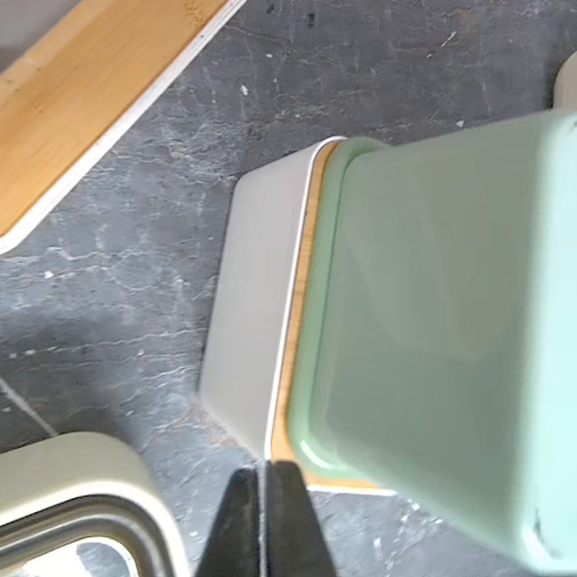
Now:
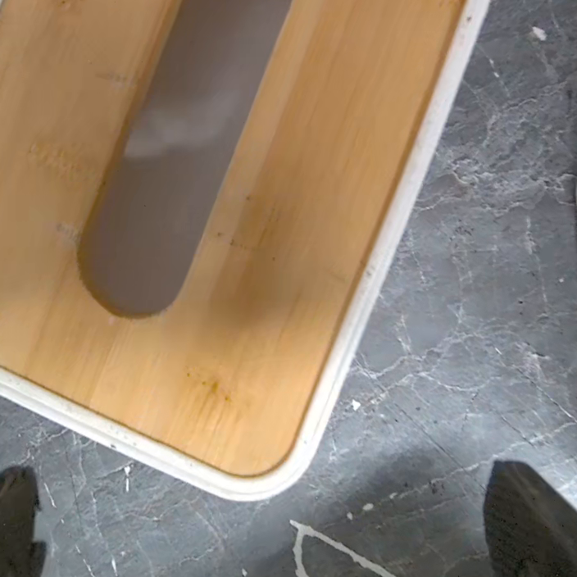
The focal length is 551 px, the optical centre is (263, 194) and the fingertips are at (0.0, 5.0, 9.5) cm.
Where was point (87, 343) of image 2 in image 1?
out of view
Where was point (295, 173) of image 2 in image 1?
[74, 70]
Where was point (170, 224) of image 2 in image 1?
out of view
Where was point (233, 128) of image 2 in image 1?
[45, 24]
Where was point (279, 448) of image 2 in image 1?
out of view
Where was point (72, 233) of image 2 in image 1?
out of view
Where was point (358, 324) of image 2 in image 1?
[79, 172]
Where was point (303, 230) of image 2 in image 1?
[66, 104]
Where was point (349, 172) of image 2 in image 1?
[106, 85]
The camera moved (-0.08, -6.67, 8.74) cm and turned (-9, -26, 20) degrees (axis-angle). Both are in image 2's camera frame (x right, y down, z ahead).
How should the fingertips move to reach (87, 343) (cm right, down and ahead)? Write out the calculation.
Match in image 1: out of view, so can't triangulate
Estimated depth ≈ 14.5 cm
Right of the camera ≈ -4.6 cm
Down from the camera ≈ 3.7 cm
From the fingertips = (right, down, depth) - fingertips = (-4.6, 3.7, 14.5) - (0.0, 5.0, 9.5) = (-4.6, -1.3, 5.0) cm
Would the fingertips close on that exact spot? no
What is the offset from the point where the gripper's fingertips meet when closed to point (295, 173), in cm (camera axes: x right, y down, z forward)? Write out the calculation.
Match in image 1: (74, 70)
Lens distortion: small
With the camera's turn undone = (74, 70) rotated by (9, 26, -20) degrees = (279, 15)
Shift in y = 15 - 173 = -158 px
Pixels from centre = 15 - 194 = -179 px
Depth = (focal length * move down - pixels from centre * move ahead) / shift = (551 * (-6.67) - (-179) * 8.74) / (-158) = (-3675.17 - (-1564.46)) / (-158) = -2110.71 / (-158) = 13.4 cm
Right of the camera = (x - centre x) * depth / focal length = (295 - 263) * 13.4 / 551 = 0.8 cm
Down from the camera = (y - centre y) * depth / focal length = (173 - 194) * 13.4 / 551 = -0.5 cm
From the fingertips = (right, down, depth) - fingertips = (0.8, -0.5, 13.4) - (0.0, 5.0, 9.5) = (0.8, -5.5, 3.9) cm
Would the fingertips close on that exact spot? no
